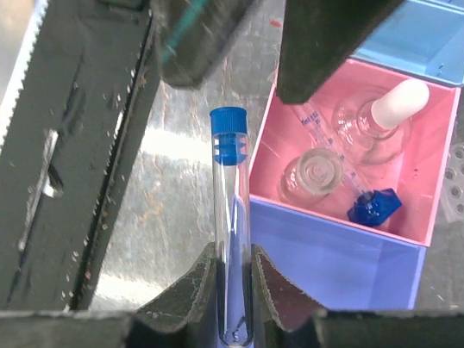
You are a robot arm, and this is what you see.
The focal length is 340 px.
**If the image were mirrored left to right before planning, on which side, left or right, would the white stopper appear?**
Left.

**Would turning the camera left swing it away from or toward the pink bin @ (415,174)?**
Away from.

